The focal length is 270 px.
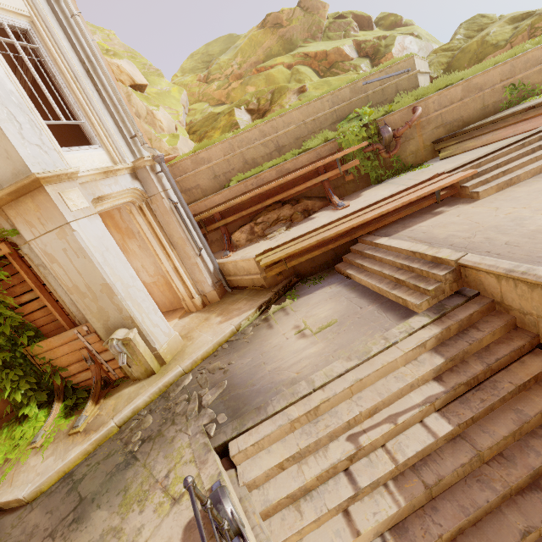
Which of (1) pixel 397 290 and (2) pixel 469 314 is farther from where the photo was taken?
(1) pixel 397 290

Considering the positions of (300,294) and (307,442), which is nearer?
(307,442)

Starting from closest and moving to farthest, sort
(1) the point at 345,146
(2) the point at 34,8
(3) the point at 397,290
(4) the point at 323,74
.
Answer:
(3) the point at 397,290 < (2) the point at 34,8 < (1) the point at 345,146 < (4) the point at 323,74

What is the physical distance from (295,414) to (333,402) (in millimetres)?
582

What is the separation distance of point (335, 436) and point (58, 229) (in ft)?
19.9

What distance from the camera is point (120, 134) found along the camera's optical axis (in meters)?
7.09

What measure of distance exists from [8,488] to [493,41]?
21.2m

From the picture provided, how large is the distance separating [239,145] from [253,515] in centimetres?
1022

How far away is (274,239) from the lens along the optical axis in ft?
27.7

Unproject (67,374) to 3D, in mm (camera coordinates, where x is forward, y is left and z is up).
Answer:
(6492, 4879, -2485)

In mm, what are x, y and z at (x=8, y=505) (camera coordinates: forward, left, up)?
(4457, 4325, -3851)

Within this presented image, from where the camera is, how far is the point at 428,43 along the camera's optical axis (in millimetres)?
17078

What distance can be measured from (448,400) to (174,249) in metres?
7.24

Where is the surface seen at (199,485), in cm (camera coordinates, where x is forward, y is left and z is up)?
(351, 93, -278)

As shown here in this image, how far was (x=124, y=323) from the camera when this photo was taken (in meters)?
5.98

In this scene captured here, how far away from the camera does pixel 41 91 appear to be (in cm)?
798

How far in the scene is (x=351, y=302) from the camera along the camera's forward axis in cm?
587

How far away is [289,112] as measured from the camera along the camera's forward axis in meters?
10.0

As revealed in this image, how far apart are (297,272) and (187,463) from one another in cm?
520

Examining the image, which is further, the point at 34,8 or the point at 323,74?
the point at 323,74

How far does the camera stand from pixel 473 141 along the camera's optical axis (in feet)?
27.7

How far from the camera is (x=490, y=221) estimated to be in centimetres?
541

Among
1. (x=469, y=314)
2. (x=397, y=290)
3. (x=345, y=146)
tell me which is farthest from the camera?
(x=345, y=146)
